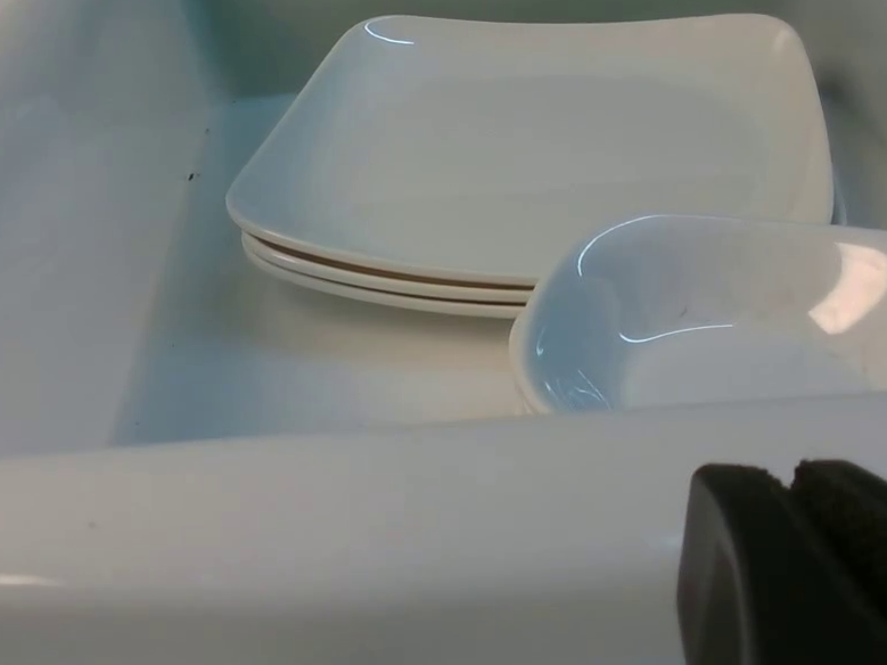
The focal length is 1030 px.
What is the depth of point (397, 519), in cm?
13.6
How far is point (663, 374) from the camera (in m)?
0.320
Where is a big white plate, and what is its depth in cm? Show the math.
Position in the image: (476, 141)
Endpoints: (257, 152), (828, 150)
Span in the image = √((828 − 257)² + (152 − 150)²) = 571 px
True span ≈ 24.8 cm
Distance = focal length × true span / span in the image = 1030 × 24.8 / 571 = 44.7 cm
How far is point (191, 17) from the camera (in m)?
0.584
